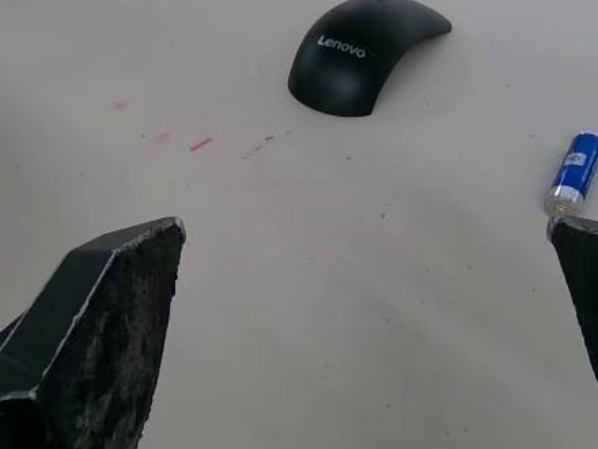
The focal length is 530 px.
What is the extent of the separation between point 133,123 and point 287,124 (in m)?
0.072

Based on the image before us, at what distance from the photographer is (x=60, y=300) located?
65mm

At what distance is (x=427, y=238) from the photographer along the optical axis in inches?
7.91

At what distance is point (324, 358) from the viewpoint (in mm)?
168

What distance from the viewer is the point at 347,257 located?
19.7 centimetres

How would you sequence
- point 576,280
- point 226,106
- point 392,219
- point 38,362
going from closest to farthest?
point 38,362 < point 576,280 < point 392,219 < point 226,106

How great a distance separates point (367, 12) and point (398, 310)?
16.4cm

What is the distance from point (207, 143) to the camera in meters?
0.241

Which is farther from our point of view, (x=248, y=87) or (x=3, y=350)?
(x=248, y=87)

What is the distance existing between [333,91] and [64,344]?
8.33 inches

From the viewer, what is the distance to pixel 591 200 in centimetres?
21.0

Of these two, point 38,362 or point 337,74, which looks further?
point 337,74

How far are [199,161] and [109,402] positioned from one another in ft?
0.567

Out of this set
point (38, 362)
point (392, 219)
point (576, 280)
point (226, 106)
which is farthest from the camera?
point (226, 106)

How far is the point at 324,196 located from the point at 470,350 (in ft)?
0.283

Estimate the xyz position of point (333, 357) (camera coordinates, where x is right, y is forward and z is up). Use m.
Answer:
(0.011, 0.168, -0.041)

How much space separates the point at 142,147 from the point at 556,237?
0.614ft

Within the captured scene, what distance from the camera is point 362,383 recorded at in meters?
0.160

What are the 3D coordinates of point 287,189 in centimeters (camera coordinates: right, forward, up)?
(-0.5, 22.1, 1.4)

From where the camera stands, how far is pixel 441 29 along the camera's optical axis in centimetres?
28.9

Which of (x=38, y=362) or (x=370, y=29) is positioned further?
(x=370, y=29)

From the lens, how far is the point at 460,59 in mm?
284

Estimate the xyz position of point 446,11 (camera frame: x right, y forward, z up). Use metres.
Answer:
(0.090, 0.315, 0.129)
